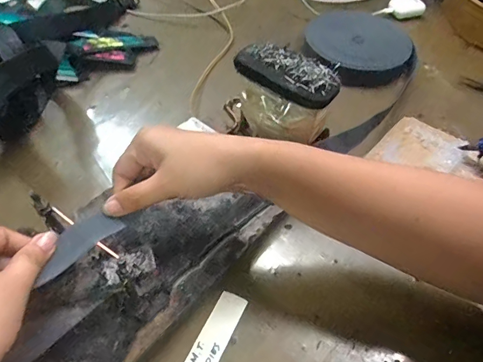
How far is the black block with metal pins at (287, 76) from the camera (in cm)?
36.3
